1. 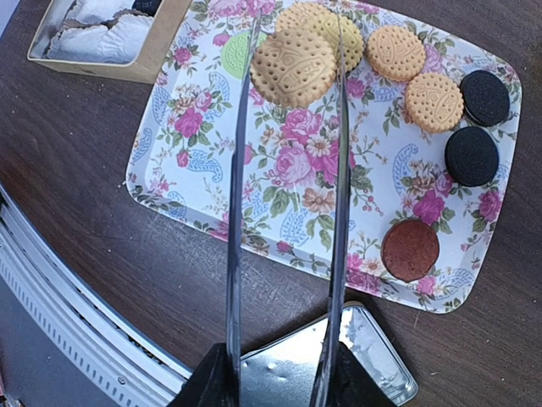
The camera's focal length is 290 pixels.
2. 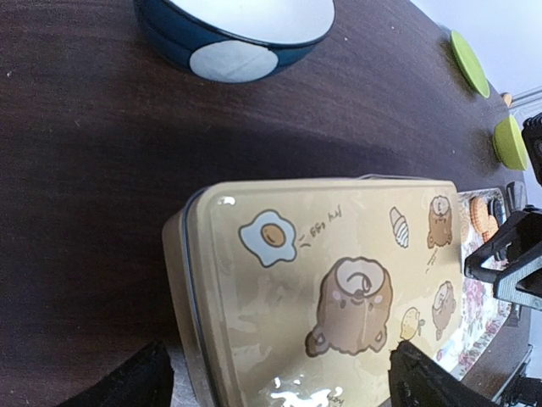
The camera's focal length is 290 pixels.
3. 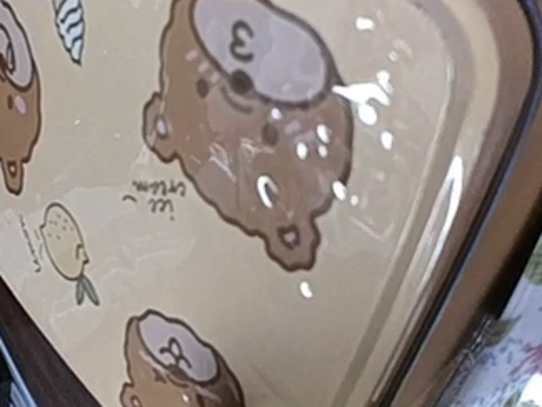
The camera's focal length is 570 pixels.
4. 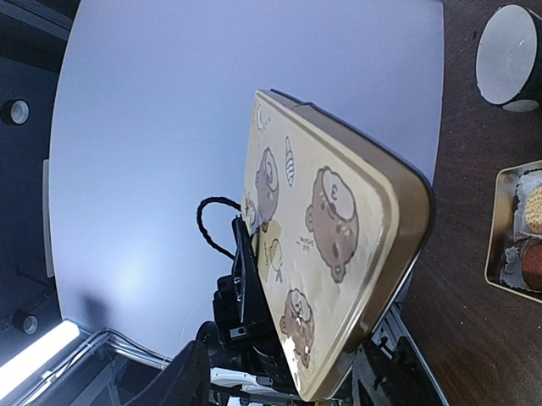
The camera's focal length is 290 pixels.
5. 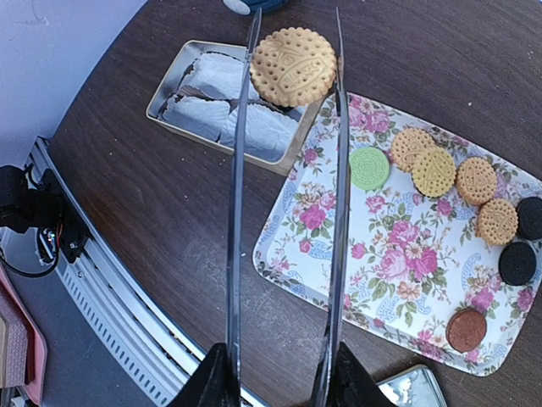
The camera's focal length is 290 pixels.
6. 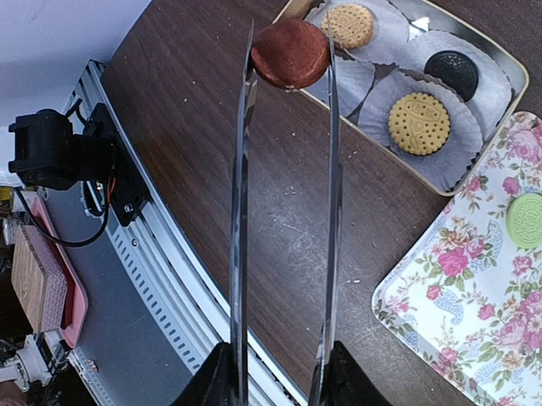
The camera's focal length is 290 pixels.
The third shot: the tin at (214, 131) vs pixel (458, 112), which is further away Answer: the tin at (214, 131)
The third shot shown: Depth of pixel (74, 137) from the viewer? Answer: 114 millimeters
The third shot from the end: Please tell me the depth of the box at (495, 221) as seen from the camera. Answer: 231 millimeters
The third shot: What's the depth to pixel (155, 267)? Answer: 103 millimeters
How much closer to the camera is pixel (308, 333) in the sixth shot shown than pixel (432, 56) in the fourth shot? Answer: 244 millimeters
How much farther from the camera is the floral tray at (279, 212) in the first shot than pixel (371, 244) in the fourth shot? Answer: 148 millimeters
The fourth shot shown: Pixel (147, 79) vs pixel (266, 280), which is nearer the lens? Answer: pixel (266, 280)
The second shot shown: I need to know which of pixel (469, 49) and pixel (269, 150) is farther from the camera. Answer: pixel (469, 49)
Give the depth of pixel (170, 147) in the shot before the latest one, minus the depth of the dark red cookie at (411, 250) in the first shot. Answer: 175 millimeters
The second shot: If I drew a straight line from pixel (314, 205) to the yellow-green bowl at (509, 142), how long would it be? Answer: 501 millimeters
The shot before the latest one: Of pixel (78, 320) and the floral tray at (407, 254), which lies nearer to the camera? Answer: the floral tray at (407, 254)
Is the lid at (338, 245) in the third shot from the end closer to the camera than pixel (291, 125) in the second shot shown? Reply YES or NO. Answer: YES
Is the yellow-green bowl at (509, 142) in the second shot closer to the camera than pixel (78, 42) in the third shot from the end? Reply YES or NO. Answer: YES
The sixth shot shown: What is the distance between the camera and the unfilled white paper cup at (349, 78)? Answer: 222 millimeters
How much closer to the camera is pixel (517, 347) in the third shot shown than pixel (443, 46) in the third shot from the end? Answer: 346 millimeters
